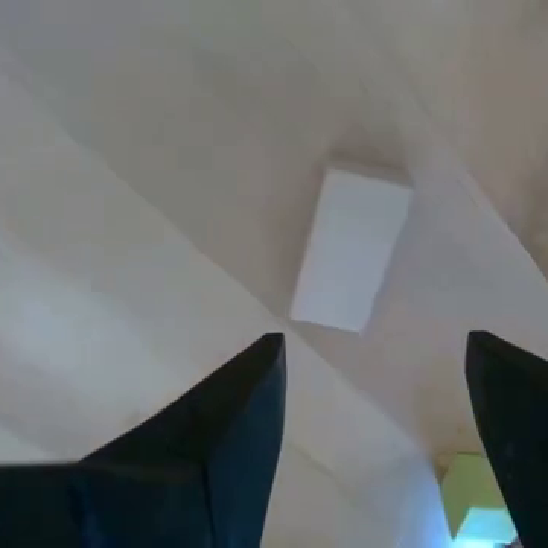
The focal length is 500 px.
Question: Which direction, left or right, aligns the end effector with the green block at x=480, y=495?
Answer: Right

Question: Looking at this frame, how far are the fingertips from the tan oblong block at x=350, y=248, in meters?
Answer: 0.066 m

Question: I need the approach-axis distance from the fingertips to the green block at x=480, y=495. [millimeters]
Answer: 78 mm

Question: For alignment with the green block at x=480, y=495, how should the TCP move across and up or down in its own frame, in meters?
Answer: 0.055 m right; 0.117 m down

